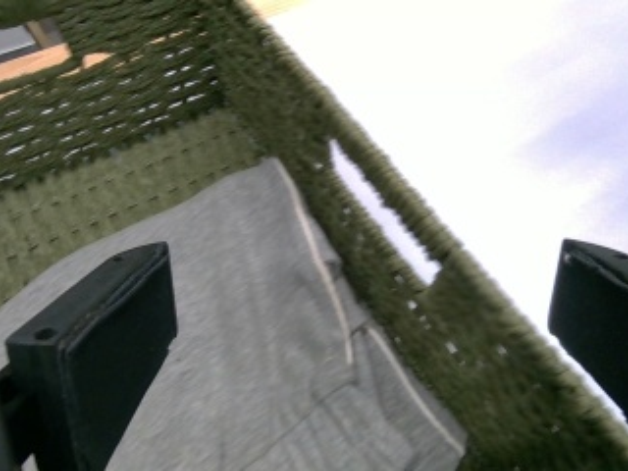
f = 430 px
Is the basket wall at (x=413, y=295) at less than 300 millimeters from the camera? Yes
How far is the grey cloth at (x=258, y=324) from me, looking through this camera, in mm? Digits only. 205
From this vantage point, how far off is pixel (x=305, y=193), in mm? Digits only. 245
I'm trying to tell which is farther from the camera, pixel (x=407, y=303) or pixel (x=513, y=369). pixel (x=407, y=303)
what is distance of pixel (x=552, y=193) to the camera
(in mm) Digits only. 300
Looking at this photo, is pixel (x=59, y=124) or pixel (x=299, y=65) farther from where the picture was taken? pixel (x=59, y=124)
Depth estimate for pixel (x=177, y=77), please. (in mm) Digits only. 295
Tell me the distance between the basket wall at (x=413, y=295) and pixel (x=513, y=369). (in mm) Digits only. 53
